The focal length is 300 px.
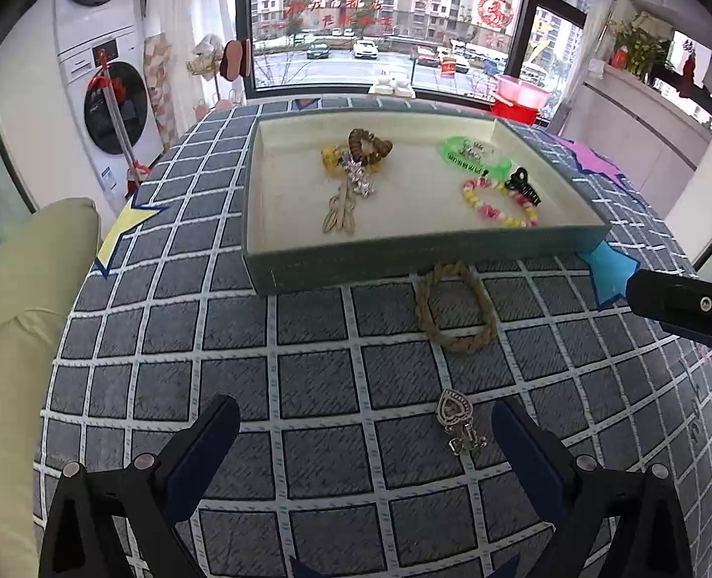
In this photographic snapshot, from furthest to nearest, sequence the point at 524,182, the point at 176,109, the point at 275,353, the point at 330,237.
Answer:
the point at 176,109
the point at 524,182
the point at 330,237
the point at 275,353

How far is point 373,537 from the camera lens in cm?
9.5

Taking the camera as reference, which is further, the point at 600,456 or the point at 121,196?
the point at 121,196

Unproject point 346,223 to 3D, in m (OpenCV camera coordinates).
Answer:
(-0.007, -0.045, 0.205)

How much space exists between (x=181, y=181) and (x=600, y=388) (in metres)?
0.384

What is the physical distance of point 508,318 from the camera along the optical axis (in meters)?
0.167

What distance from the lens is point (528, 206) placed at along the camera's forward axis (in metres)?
0.231

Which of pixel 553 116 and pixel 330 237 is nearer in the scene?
pixel 330 237

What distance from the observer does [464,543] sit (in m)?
0.092

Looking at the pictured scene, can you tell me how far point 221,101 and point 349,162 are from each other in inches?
63.35

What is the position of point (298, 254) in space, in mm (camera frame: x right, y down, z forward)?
(-28, -17, 147)

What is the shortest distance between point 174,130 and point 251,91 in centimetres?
55.3

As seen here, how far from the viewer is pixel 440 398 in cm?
13.5

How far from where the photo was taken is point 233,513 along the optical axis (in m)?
0.097

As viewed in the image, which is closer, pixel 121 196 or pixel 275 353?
pixel 275 353

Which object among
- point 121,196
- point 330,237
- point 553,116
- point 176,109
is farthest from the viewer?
point 553,116

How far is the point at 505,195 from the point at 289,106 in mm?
315

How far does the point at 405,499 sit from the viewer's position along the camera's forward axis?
10.7 cm

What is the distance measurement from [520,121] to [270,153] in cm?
186.4

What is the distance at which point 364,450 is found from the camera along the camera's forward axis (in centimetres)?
12.1

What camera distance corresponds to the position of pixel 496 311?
0.170 m

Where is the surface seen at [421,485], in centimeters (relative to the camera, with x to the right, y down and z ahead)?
(2.9, 8.6, 11.0)

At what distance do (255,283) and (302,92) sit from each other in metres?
1.983
